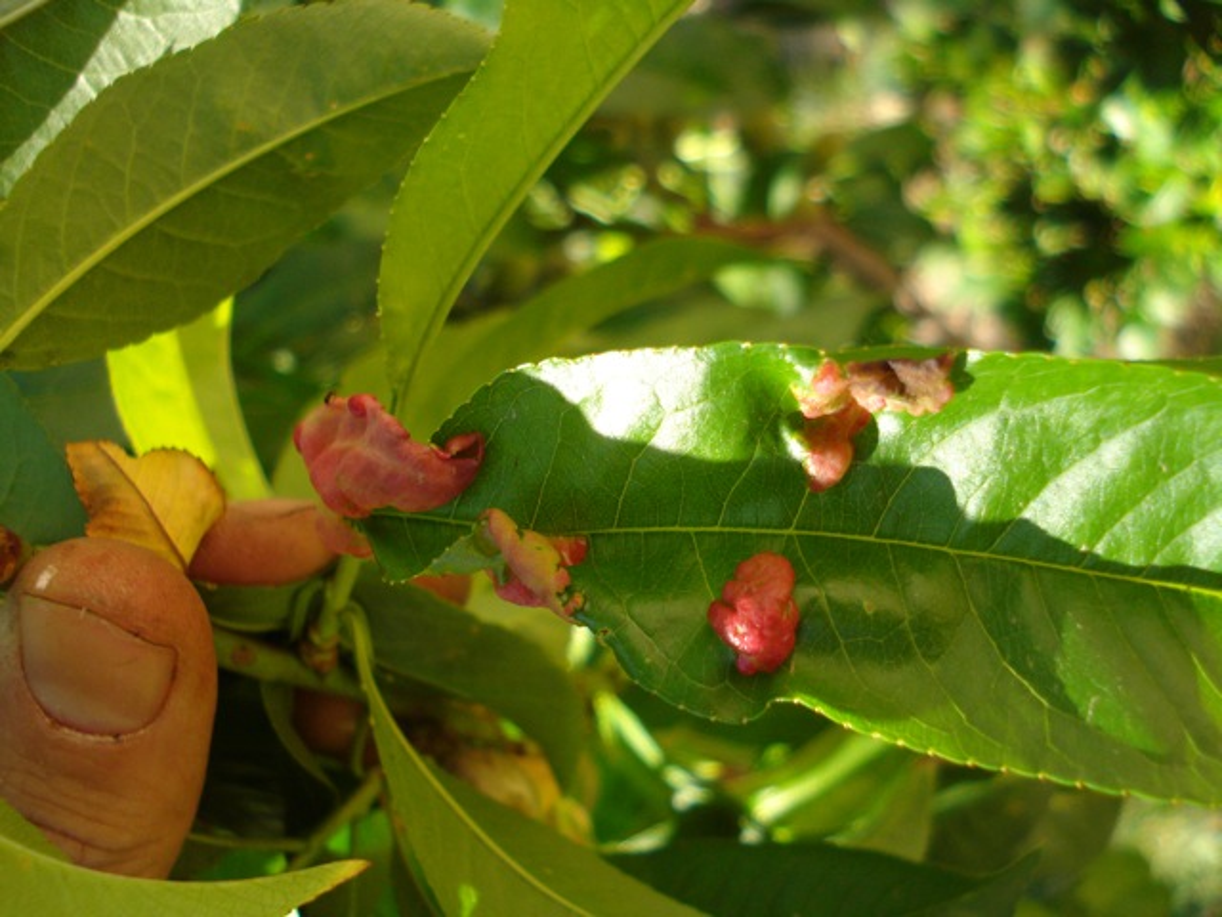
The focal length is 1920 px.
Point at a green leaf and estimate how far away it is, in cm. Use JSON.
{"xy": [556, 319], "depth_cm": 24.7}
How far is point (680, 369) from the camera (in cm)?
17.7
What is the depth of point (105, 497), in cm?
18.9
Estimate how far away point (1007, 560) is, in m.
0.17
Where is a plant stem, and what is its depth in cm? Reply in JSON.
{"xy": [277, 665], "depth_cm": 20.0}
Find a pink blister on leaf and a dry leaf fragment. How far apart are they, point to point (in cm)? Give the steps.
Pink blister on leaf: at (380, 459), depth: about 18.1 cm
Dry leaf fragment: at (146, 497), depth: about 18.9 cm
Offset across the image: about 2.4 cm
Depth offset = 18.9 - 18.1 = 0.8 cm
Total distance = sqrt(offset across the image^2 + depth offset^2) = sqrt(2.4^2 + 0.8^2) = 2.5 cm
